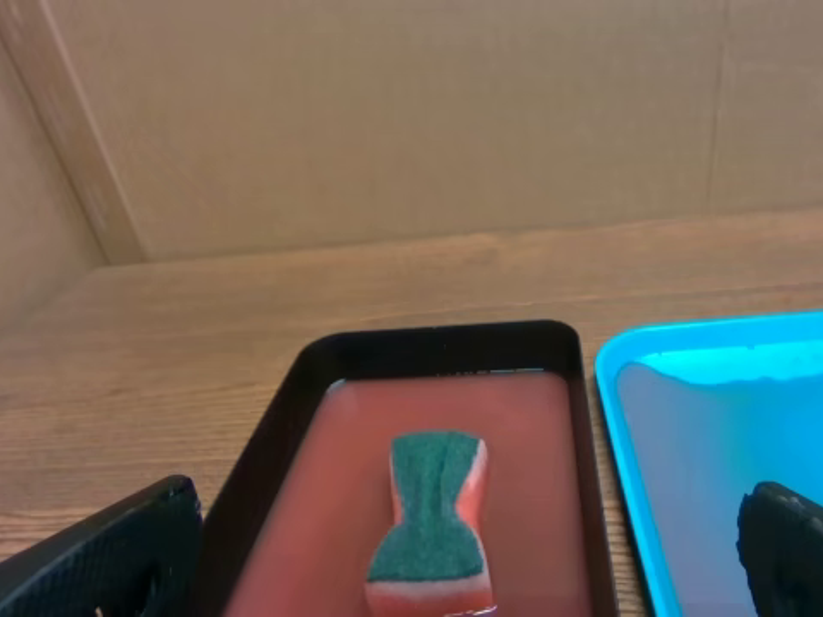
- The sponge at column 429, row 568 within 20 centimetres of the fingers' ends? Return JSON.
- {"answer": true}
